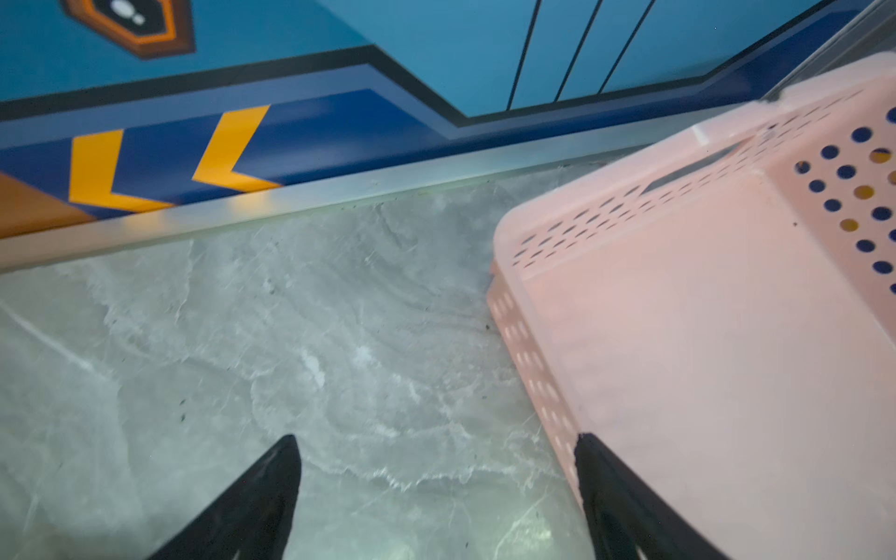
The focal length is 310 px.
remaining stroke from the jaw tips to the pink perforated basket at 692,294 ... 0.121 meters
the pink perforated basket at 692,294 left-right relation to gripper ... right
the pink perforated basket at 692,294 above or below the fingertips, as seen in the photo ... above
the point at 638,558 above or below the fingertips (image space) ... below
